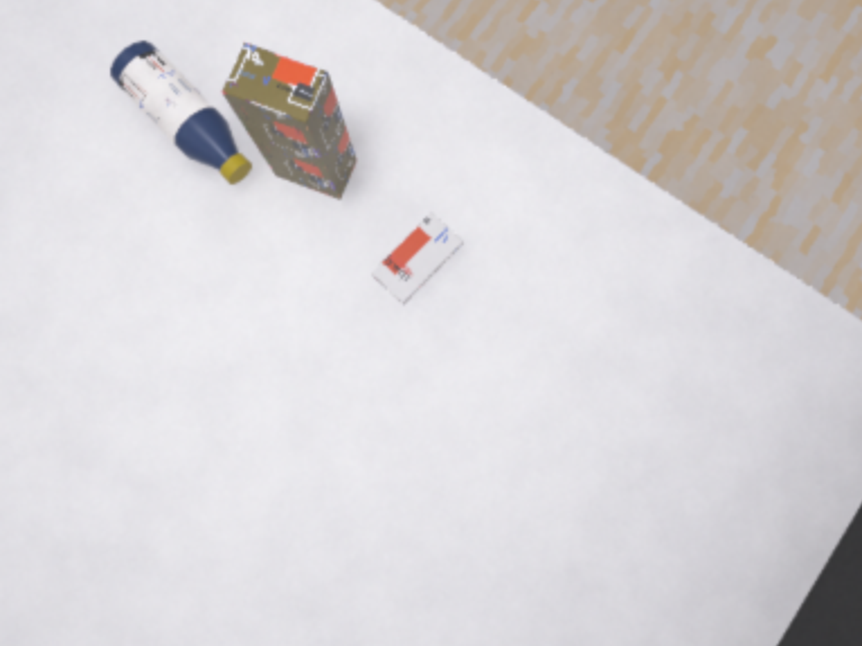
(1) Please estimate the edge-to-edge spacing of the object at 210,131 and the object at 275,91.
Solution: approximately 19 millimetres
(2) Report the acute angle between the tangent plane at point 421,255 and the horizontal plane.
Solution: approximately 0°
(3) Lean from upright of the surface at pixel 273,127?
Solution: approximately 0°
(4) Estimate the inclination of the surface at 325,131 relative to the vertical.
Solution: approximately 0°
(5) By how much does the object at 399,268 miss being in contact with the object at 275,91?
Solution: approximately 78 millimetres
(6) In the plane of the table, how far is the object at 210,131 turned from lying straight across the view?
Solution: approximately 46°
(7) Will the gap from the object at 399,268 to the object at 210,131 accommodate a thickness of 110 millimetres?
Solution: yes
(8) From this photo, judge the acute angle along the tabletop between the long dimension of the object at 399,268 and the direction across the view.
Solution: approximately 46°
